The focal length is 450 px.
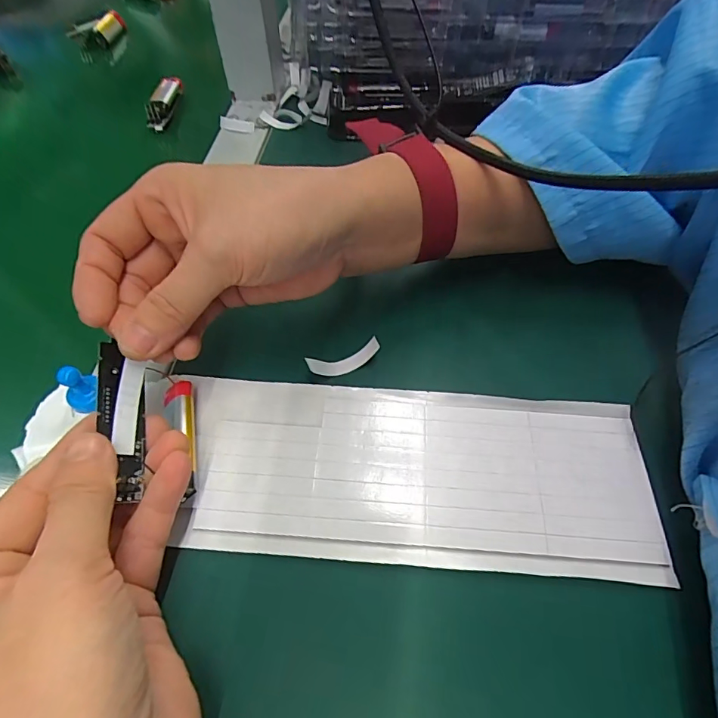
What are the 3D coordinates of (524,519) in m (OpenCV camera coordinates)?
(0.069, 0.068, 0.189)

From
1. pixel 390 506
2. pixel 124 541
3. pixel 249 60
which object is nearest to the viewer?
pixel 124 541

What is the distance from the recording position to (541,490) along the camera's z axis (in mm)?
195

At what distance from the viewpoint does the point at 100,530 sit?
0.138 metres

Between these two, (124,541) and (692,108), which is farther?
(692,108)

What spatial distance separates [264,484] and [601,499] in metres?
0.146

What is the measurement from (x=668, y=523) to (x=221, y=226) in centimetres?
21.8

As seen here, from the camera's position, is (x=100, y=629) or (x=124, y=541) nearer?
(x=100, y=629)

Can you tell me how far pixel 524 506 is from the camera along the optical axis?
0.629ft

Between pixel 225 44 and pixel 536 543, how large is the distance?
40.3cm

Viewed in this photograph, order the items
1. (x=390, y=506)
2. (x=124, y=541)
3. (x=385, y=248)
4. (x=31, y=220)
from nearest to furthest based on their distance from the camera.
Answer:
(x=124, y=541), (x=390, y=506), (x=385, y=248), (x=31, y=220)

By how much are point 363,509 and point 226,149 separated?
0.339m

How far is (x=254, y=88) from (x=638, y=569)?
420 mm

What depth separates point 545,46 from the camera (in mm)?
333

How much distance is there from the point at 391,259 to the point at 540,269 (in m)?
0.101

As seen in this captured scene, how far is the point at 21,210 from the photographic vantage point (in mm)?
632

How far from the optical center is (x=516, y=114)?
217 mm

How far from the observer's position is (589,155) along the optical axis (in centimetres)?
20.9

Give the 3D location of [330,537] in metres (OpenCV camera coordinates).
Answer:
(-0.012, 0.074, 0.186)

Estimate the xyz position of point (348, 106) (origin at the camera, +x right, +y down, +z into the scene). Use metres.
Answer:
(-0.008, -0.194, 0.344)

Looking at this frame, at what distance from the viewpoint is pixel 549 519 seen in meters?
0.189

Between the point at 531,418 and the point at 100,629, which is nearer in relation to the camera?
the point at 100,629

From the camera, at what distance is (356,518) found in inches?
7.46
